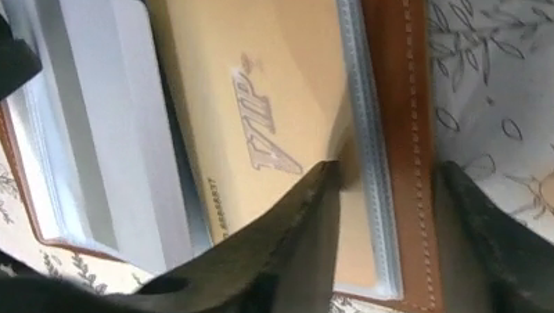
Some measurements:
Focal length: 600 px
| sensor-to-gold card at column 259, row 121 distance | 6.4 inches |
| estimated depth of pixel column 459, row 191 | 4.5 inches |
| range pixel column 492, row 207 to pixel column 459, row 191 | 0.4 inches |
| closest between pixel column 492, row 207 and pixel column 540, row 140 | Pixel column 492, row 207 |
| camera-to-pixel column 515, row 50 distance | 4.8 inches |
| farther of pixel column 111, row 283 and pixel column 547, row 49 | Pixel column 111, row 283 |
